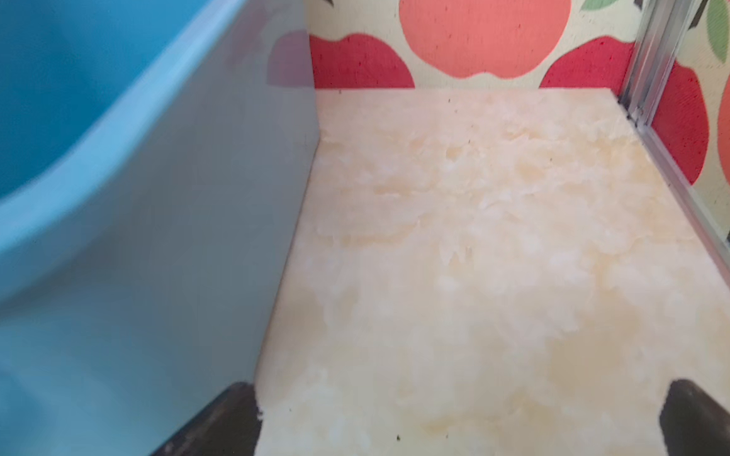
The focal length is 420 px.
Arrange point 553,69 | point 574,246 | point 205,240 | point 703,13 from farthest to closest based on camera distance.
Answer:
point 553,69 > point 703,13 > point 574,246 > point 205,240

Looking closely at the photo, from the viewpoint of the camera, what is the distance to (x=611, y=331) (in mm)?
260

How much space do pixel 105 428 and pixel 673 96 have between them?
52.1 cm

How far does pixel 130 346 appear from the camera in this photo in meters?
0.164

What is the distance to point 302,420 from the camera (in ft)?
0.840

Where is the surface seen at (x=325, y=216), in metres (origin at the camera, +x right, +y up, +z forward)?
(-0.028, 0.011, 0.352)

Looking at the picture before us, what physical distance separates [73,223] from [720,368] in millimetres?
320

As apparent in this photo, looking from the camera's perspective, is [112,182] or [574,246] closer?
[112,182]

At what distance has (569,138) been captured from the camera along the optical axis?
1.252 ft

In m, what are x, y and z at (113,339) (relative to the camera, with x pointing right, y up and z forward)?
(-0.074, -0.030, 0.157)

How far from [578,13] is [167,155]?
44.0 centimetres

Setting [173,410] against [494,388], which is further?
[494,388]

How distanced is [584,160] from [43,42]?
0.453 m

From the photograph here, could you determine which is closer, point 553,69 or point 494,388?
point 494,388

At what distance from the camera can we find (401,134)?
1.351 feet

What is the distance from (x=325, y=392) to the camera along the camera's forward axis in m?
0.263

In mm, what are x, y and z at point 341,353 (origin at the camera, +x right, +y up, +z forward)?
(-10, -68, 276)

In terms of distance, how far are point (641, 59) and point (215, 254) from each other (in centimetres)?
46.4

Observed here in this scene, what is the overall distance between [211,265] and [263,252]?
66 millimetres

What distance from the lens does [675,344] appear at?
0.247 meters

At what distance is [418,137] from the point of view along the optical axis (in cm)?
40.7

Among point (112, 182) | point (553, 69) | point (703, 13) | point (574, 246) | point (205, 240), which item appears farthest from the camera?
point (553, 69)

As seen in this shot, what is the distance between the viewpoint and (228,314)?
0.225 metres
